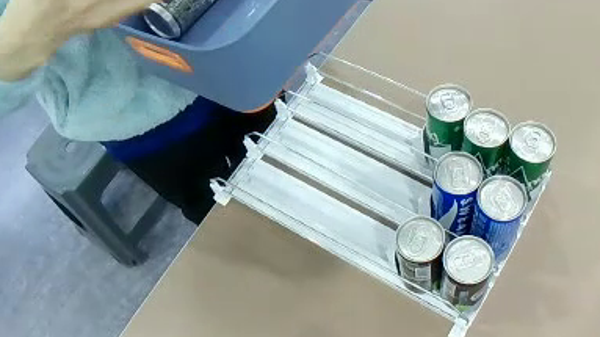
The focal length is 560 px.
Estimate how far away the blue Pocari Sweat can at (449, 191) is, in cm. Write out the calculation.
Physical size ≈ 4.5 cm
Edges: (433, 190), (475, 195)
Apparent size = √((475 − 433)² + (195 − 190)²) = 42 px
Distance = focal length × physical size / apparent size = 560 × 4.5 / 42 = 60.0 cm
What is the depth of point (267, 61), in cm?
52.0
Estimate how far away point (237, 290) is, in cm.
71.1
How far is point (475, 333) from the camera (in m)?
0.64
